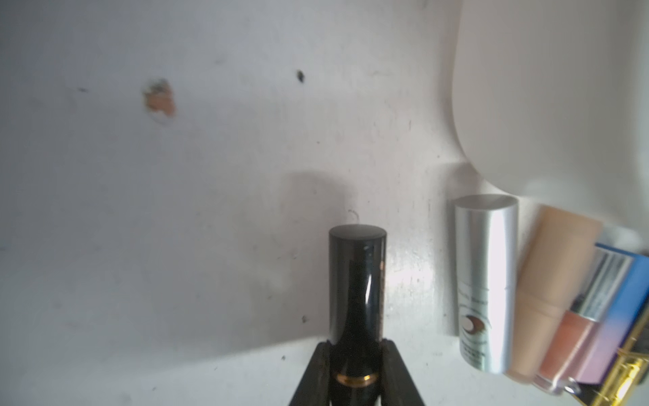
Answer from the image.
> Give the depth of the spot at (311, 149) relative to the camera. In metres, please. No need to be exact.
0.09
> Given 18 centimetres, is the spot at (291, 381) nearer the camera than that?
yep
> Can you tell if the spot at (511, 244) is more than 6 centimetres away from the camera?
yep
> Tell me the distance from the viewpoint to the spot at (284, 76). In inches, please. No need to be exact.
3
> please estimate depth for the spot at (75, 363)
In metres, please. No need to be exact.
0.09
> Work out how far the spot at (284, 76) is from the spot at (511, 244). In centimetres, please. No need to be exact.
11
